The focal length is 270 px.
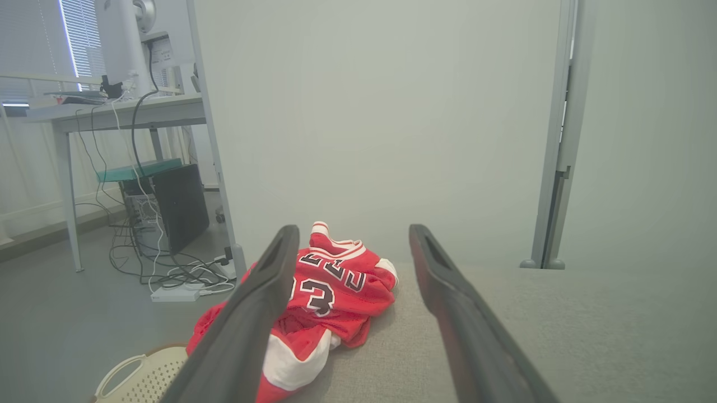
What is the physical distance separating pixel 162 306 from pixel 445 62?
1.351m

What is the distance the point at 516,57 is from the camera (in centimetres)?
63.8

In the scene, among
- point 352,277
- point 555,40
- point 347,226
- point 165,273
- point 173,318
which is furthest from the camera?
point 165,273

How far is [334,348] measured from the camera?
0.318m

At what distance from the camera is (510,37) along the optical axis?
62.7 centimetres

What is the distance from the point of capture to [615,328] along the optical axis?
1.014ft

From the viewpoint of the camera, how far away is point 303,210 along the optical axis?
0.894 metres

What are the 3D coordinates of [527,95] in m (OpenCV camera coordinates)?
(0.407, -0.286, 0.655)

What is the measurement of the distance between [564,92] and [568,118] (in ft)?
0.202

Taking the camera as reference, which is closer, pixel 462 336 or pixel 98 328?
pixel 462 336

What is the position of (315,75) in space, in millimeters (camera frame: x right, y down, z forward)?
(-121, -382, 756)

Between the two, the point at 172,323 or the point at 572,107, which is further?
the point at 172,323

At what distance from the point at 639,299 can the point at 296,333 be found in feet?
1.497

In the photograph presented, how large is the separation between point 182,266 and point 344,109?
4.077ft

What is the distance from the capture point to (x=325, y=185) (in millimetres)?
849

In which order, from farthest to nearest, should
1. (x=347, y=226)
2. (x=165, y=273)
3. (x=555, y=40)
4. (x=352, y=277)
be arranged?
(x=165, y=273)
(x=347, y=226)
(x=555, y=40)
(x=352, y=277)

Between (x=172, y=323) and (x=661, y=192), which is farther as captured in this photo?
(x=172, y=323)

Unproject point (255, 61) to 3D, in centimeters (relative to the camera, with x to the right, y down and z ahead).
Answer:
(-29.9, -43.9, 78.2)

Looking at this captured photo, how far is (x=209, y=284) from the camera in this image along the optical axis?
3.937 ft

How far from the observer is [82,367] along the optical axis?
0.811m

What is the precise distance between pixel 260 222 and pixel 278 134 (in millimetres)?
313

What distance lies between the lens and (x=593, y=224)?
0.704m

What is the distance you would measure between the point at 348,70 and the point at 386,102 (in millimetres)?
131
